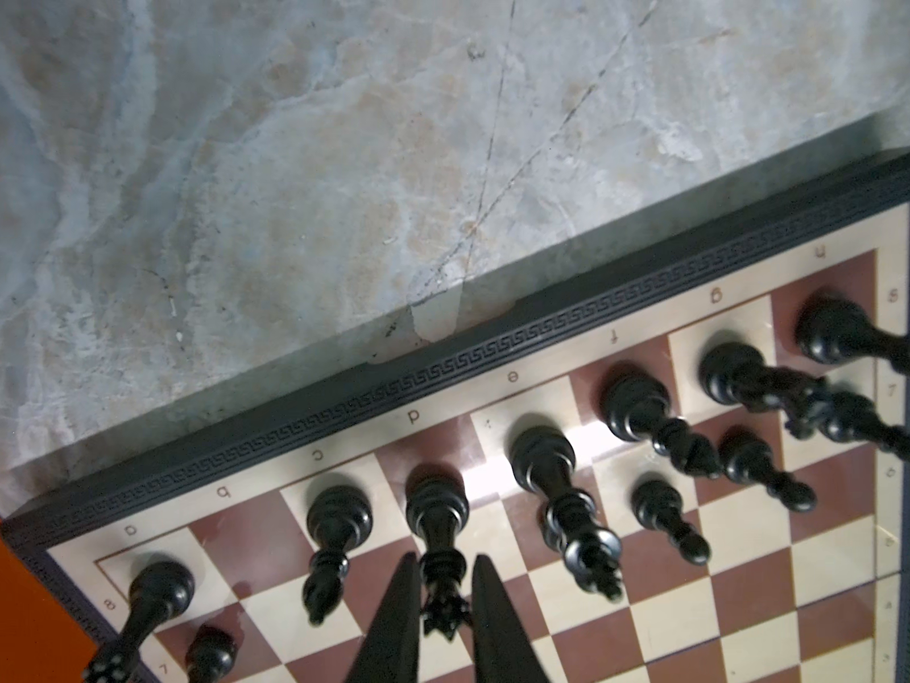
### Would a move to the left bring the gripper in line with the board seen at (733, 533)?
no

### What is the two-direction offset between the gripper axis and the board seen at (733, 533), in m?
right: 0.104 m, down: 0.027 m

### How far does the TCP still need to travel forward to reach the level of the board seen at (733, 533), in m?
~0.032 m

